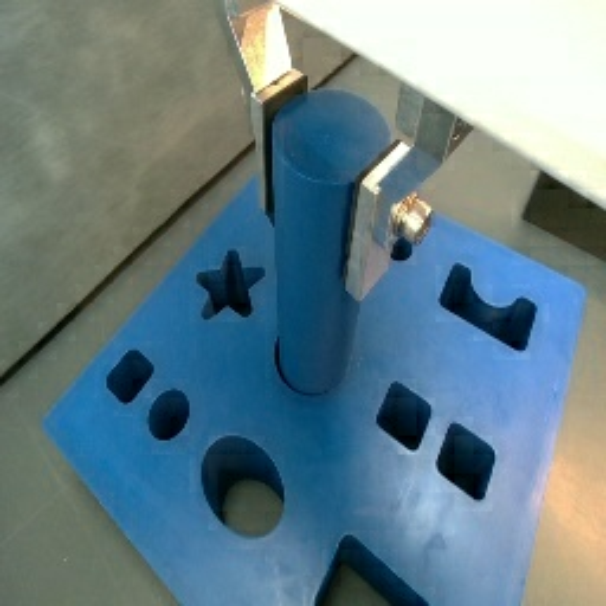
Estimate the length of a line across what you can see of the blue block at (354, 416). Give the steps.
Physical size ≈ 24.6 cm
Edges: (88, 369), (550, 452)
Size in pixels = √((550 - 88)² + (452 - 369)²) = 469 px
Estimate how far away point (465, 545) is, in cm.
15.9
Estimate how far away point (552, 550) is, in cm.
19.8
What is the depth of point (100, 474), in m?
0.184
